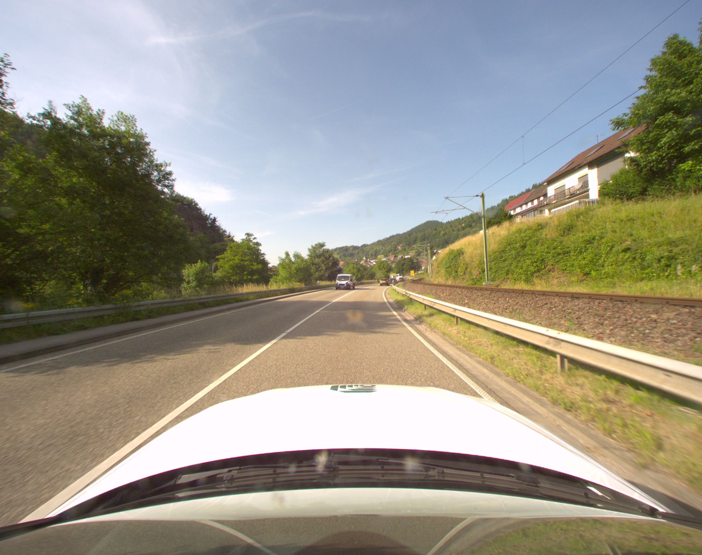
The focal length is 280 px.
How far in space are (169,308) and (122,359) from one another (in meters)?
7.53

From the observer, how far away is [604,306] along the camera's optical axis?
6.63m

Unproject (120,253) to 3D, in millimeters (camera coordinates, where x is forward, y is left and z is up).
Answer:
(12134, 10080, 1017)

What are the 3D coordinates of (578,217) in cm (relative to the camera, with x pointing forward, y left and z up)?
(2073, -1675, 434)

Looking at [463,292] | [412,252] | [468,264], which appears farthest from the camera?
[412,252]

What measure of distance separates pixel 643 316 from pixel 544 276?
54.2 feet

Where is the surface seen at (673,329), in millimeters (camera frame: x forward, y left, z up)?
(4909, -5625, -896)

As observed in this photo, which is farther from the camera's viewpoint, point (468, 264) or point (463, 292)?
point (468, 264)

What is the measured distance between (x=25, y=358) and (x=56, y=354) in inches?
16.0

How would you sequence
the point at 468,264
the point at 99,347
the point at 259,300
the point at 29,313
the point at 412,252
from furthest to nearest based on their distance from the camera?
the point at 412,252
the point at 468,264
the point at 259,300
the point at 29,313
the point at 99,347

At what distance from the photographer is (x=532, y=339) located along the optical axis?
4.37m

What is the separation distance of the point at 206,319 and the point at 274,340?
4720 mm

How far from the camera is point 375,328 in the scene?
29.0ft

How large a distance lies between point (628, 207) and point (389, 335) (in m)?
23.1

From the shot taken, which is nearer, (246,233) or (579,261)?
(579,261)

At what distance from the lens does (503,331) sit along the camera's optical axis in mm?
5130

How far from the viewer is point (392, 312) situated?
12779mm

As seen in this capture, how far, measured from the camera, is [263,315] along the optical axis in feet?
38.2

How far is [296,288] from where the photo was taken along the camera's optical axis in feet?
104

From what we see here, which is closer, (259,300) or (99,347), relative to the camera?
(99,347)

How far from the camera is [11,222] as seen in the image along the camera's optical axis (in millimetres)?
8937

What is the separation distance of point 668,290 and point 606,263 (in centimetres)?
669

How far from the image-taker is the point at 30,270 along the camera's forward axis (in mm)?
10583
